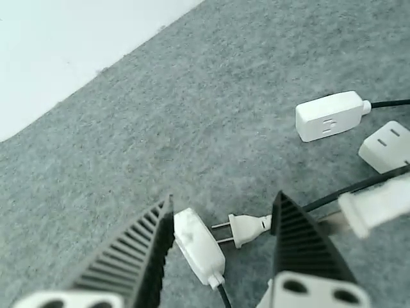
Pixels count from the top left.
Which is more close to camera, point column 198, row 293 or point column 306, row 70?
point column 198, row 293
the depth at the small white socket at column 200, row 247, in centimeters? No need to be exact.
20
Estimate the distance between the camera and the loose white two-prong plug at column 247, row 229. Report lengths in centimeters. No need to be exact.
21
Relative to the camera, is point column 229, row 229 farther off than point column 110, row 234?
No
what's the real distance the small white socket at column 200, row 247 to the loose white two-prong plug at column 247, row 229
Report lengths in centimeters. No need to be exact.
4
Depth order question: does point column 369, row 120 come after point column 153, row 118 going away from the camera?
No
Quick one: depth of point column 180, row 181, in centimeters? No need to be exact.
27
